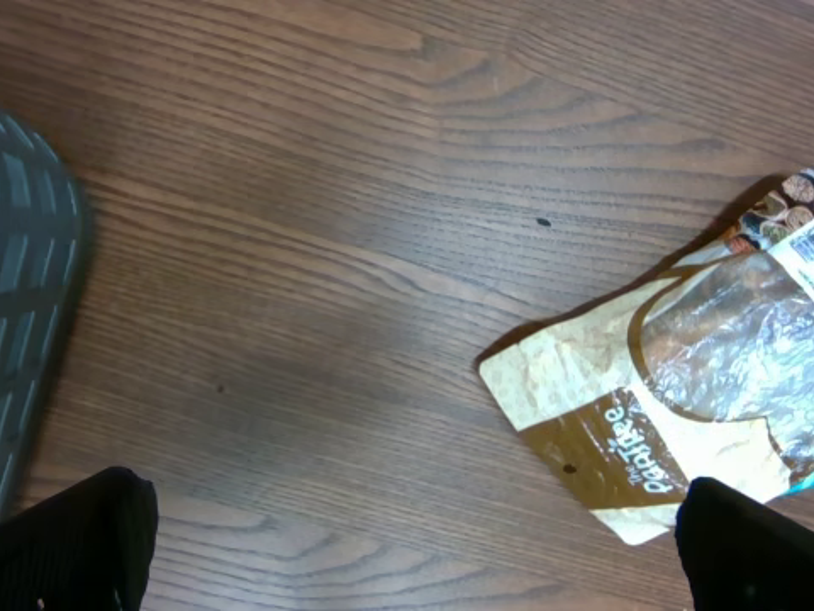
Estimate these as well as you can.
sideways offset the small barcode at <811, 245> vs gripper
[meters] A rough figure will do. Maybe 0.21 meters right.
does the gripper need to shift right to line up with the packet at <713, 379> yes
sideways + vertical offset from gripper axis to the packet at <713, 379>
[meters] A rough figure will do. Shift 0.15 meters right and 0.08 meters down.
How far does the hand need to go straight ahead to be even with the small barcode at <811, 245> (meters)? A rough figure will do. The small barcode at <811, 245>: 0.20 meters.
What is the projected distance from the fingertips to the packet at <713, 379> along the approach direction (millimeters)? 165 millimeters.
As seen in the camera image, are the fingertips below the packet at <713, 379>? Yes.
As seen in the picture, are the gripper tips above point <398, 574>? Yes.
